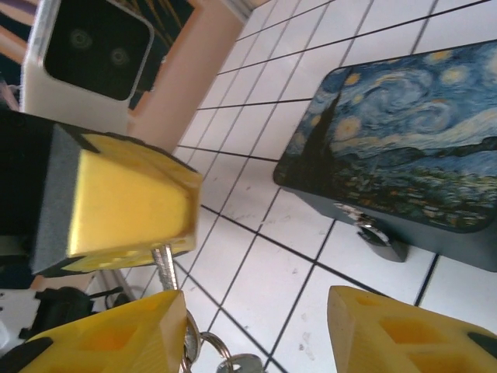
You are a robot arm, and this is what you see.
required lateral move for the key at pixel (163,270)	Left
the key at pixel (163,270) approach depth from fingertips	1.3 centimetres
